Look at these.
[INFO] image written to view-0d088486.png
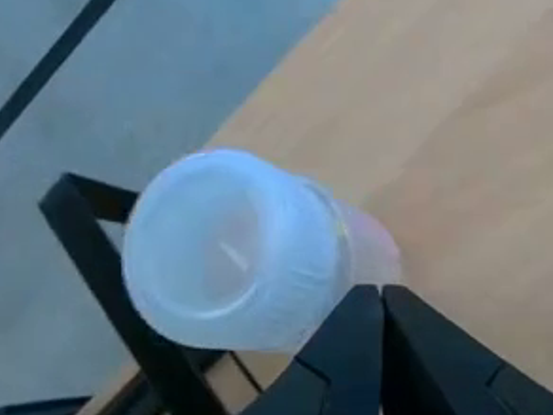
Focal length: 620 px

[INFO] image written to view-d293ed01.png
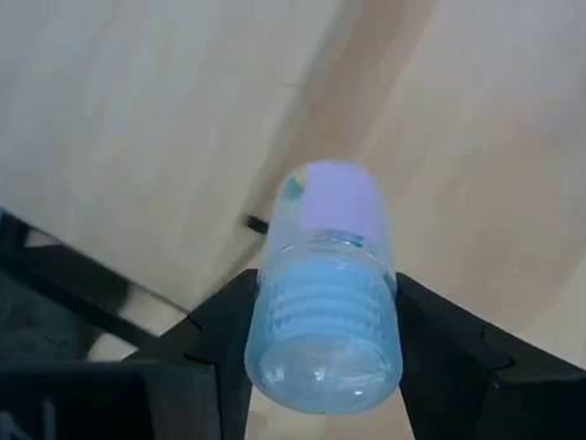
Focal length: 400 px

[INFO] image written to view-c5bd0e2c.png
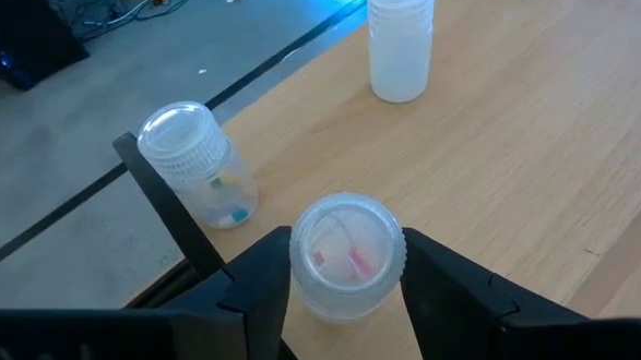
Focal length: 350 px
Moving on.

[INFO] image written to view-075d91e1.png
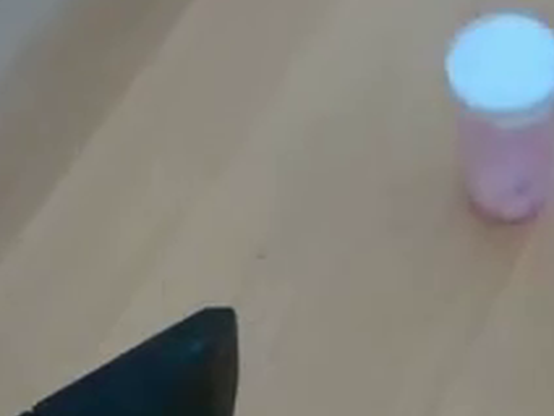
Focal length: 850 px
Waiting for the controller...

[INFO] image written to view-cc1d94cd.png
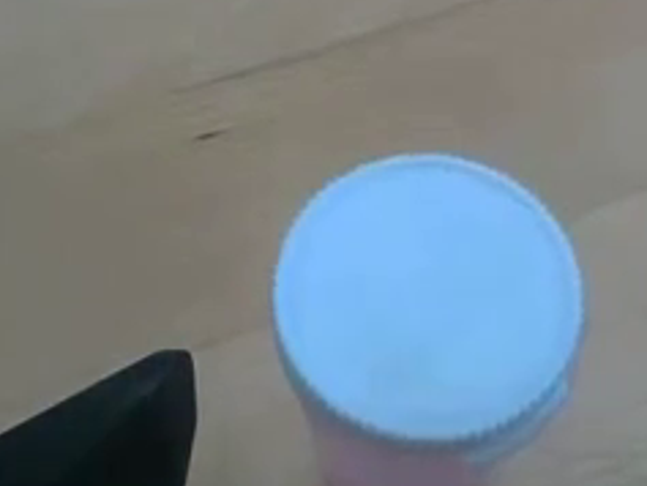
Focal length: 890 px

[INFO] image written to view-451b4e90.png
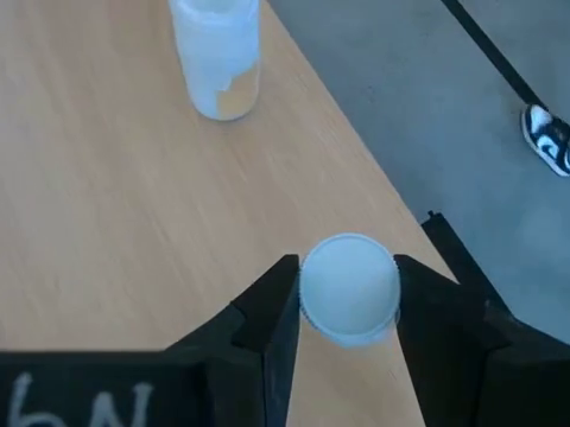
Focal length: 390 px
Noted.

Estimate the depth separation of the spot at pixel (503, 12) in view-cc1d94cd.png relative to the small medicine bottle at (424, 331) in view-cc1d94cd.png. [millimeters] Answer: 92 millimeters
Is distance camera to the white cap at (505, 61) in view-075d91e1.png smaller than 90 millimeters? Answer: nope
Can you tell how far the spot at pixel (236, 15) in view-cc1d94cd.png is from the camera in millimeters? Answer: 166 millimeters
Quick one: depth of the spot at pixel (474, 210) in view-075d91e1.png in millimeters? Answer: 238 millimeters
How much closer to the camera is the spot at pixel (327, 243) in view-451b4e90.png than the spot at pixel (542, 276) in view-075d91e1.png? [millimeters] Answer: 127 millimeters
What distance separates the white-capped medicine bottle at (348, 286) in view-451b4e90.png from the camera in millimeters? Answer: 94 millimeters
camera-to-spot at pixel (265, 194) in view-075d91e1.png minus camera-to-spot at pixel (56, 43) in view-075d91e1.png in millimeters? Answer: -49 millimeters
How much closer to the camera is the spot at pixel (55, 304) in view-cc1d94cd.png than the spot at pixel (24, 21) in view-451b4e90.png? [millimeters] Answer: 54 millimeters
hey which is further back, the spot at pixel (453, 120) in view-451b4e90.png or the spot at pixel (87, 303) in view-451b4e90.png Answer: the spot at pixel (453, 120) in view-451b4e90.png
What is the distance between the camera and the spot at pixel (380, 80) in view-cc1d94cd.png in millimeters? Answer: 159 millimeters
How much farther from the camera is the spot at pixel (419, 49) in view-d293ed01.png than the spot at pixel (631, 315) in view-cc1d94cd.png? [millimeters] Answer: 149 millimeters
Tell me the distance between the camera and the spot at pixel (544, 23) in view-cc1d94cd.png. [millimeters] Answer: 164 millimeters
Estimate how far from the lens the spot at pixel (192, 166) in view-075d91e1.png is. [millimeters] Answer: 268 millimeters
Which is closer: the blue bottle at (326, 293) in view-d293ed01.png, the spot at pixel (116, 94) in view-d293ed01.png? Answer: the blue bottle at (326, 293) in view-d293ed01.png
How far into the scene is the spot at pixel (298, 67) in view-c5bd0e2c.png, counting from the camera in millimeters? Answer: 1756 millimeters
